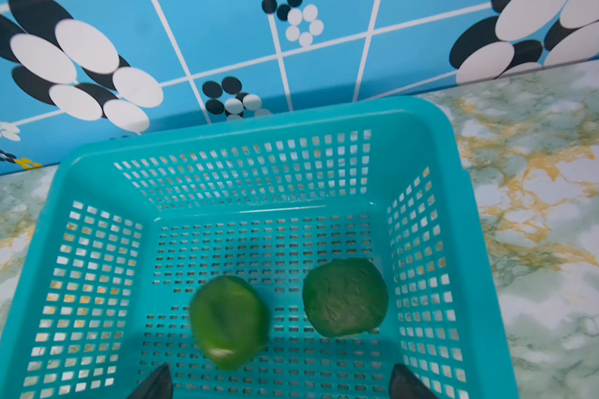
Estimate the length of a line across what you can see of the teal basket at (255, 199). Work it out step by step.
True size ≈ 36.0 cm
Edges: (18, 286), (493, 283)
Size in pixels = sqrt((493 - 18)^2 + (286 - 283)^2) = 475 px
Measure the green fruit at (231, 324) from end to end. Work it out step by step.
True size ≈ 7.4 cm
Edges: (205, 284), (252, 357)
Size in pixels = sqrt((252 - 205)^2 + (357 - 284)^2) = 87 px
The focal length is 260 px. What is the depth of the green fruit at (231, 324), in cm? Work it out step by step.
Depth = focal length * true size / size in pixels = 260 * 7.4 / 87 = 22.1 cm
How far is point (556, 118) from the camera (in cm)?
27.9
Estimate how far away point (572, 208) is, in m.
0.25
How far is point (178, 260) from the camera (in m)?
0.32
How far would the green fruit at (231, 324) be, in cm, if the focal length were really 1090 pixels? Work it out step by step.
Depth = focal length * true size / size in pixels = 1090 * 7.4 / 87 = 92.7 cm
